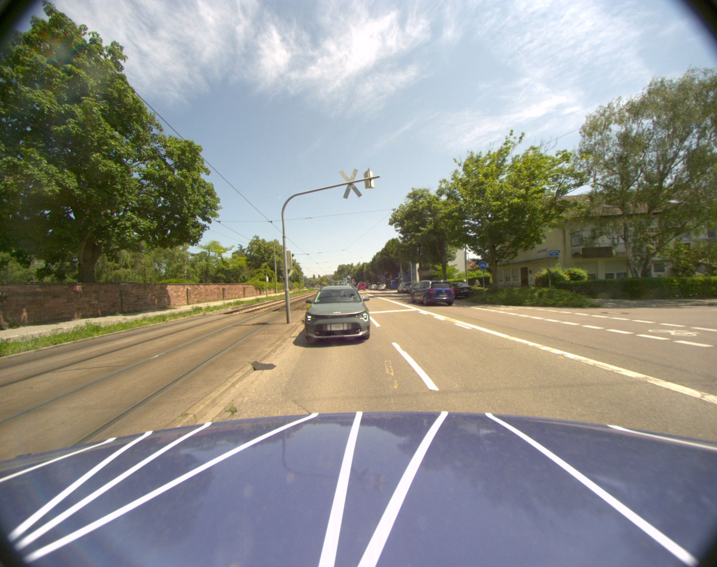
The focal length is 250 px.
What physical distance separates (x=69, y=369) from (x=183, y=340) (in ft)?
8.82

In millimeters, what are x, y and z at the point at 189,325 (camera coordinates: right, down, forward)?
(-8109, 1859, 12018)

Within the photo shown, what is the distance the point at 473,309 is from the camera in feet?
47.6

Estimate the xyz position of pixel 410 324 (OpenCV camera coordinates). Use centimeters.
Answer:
(199, 150, 1001)

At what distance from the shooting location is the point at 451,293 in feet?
47.2

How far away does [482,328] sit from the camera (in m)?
8.42

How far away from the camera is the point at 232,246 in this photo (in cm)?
6477

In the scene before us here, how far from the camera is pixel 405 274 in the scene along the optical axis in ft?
205

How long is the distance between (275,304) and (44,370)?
68.9 ft

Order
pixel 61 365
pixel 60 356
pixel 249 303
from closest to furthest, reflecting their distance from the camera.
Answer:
pixel 61 365 → pixel 60 356 → pixel 249 303

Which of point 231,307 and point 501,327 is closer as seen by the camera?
point 501,327

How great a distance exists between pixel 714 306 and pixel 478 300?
11127 mm

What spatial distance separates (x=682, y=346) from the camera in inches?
227

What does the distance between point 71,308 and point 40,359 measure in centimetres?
994

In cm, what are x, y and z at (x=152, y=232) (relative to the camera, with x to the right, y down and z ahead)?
(-1335, -346, 1616)

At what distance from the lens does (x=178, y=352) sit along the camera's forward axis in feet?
22.4

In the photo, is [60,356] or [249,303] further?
[249,303]

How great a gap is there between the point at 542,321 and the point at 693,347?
3.87 m

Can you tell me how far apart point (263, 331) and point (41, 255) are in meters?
15.6

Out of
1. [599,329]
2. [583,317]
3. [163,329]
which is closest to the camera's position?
[599,329]

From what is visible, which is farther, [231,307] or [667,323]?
[231,307]

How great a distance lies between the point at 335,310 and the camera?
6991 millimetres

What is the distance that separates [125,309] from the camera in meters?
16.8
